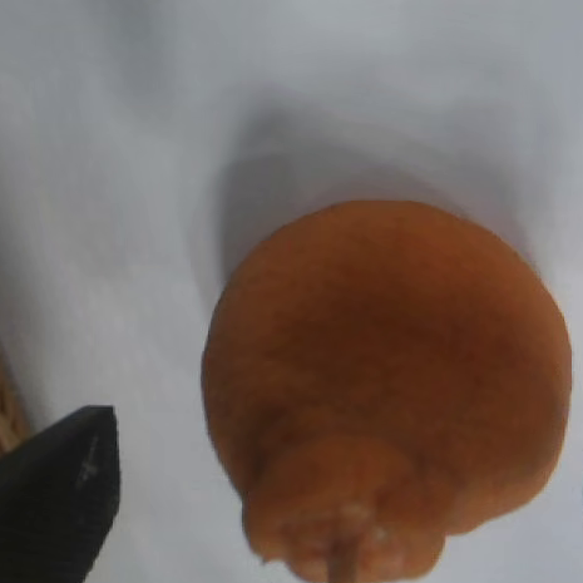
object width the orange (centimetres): 8
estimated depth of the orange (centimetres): 12
